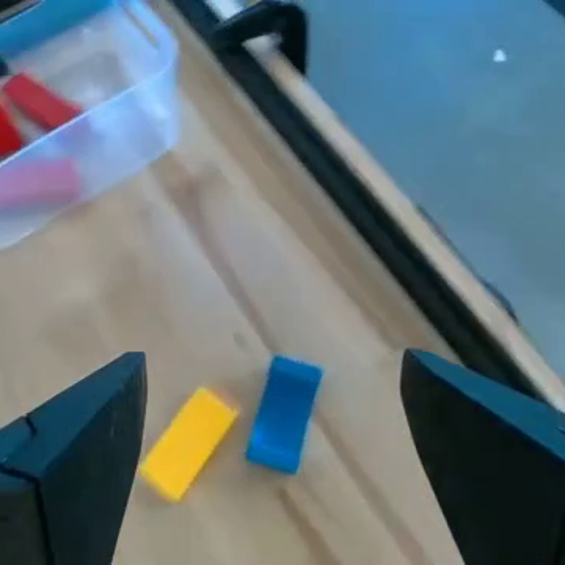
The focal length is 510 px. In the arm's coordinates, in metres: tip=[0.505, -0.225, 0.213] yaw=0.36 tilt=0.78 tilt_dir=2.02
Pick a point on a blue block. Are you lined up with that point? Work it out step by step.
Blue block: pixel (283, 415)
Spot straight below the gripper: (279, 454)
Offset right in the picture ≈ 0.004 m
Offset up in the picture ≈ 0.024 m
Picture right, in the arm's axes = (cos(yaw), sin(yaw)) = (cos(0.36), sin(0.36)) = (0.936, 0.352)
Picture up, in the arm's axes = (-sin(yaw), cos(yaw)) = (-0.352, 0.936)
Move = offset right · picture right + offset up · picture up = 0.004 · (0.936, 0.352) + 0.024 · (-0.352, 0.936) = (-0.005, 0.024) m
Goal = tip + move = (0.505, -0.225) + (-0.005, 0.024) = (0.500, -0.201) m
Distance to move = √((-0.005)² + 0.024²) = 0.025 m
Lined up (within 0.02 m)? 0.025 ≥ 0.02, so no
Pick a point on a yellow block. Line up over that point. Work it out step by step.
Yellow block: pixel (187, 444)
Spot straight below the gripper: (279, 454)
Offset right in the picture ≈ -0.053 m
Offset up in the picture ≈ 0.006 m
Picture right, in the arm's axes = (cos(yaw), sin(yaw)) = (cos(0.36), sin(0.36)) = (0.936, 0.352)
Picture up, in the arm's axes = (-sin(yaw), cos(yaw)) = (-0.352, 0.936)
Move = offset right · picture right + offset up · picture up = -0.053 · (0.936, 0.352) + 0.006 · (-0.352, 0.936) = (-0.052, -0.013) m
Goal = tip + move = (0.505, -0.225) + (-0.052, -0.013) = (0.453, -0.238) m
Distance to move = √((-0.052)² + (-0.013)²) = 0.054 m
Lined up to begin with (within 0.02 m)? 0.054 ≥ 0.02, so no
